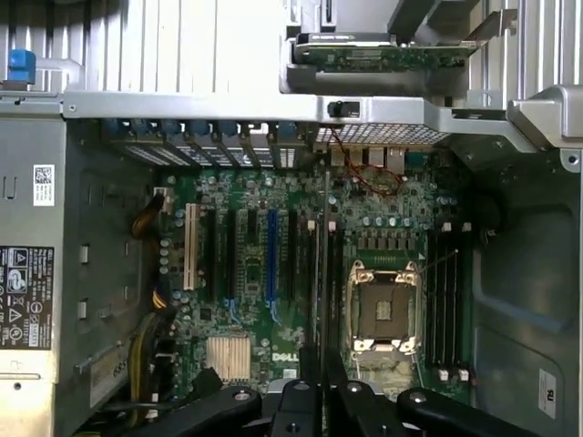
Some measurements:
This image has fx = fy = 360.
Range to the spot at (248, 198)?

Approximately 14.6 in

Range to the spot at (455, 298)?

Approximately 14.5 in

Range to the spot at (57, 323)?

Approximately 8.7 in

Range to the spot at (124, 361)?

Approximately 12.3 in

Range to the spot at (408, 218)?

Approximately 14.6 in

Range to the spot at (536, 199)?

Approximately 10.7 in

